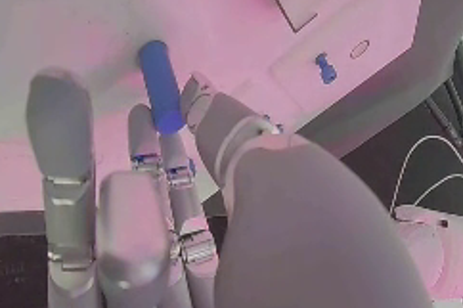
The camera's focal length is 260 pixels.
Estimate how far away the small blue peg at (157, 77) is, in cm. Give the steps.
Actual size ≈ 4.3 cm
Edges: (149, 41), (172, 134)
Apparent size = √((172 − 149)² + (134 − 41)²) = 96 px
Distance from the camera = focal length × actual size / apparent size = 260 × 4.3 / 96 = 11.6 cm
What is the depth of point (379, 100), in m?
0.422
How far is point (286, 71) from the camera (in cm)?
21.6
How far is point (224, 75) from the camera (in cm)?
18.6
